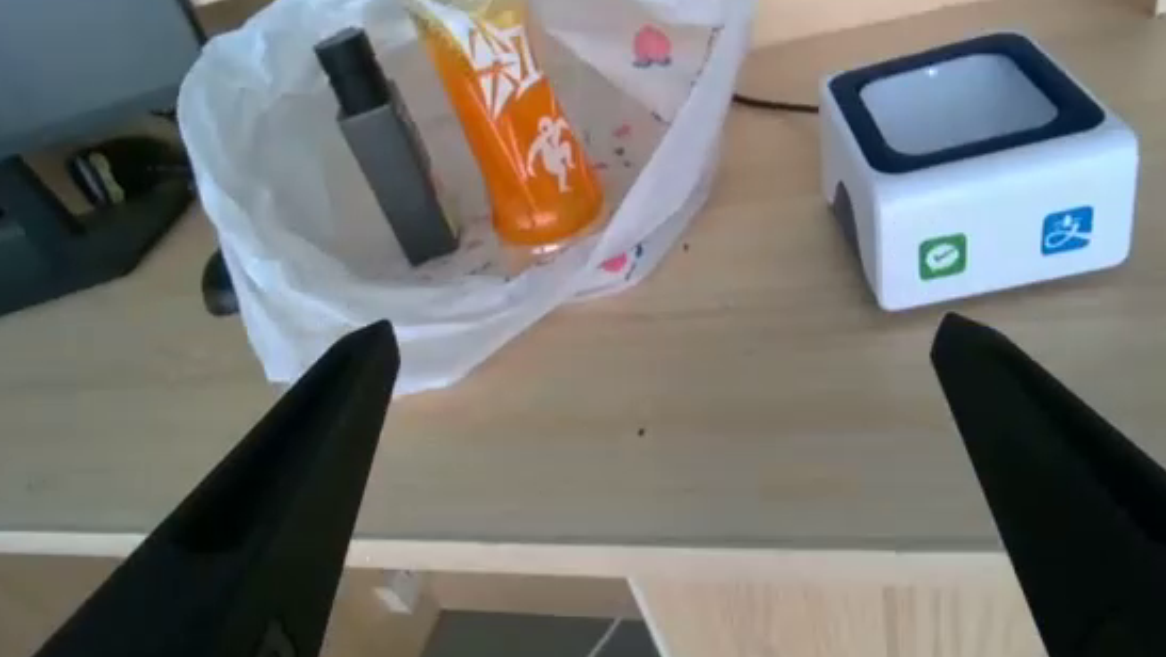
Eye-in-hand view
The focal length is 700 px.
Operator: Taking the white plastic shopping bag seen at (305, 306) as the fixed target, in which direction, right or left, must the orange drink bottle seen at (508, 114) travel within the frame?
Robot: Left.
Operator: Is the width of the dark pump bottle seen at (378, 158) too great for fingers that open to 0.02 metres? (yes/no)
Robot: Yes.
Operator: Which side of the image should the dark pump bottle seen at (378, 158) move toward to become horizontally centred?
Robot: Right.
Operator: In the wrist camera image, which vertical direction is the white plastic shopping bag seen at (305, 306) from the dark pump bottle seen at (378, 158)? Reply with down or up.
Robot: Down.
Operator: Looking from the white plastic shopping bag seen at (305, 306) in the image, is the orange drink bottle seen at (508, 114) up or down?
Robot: Up.
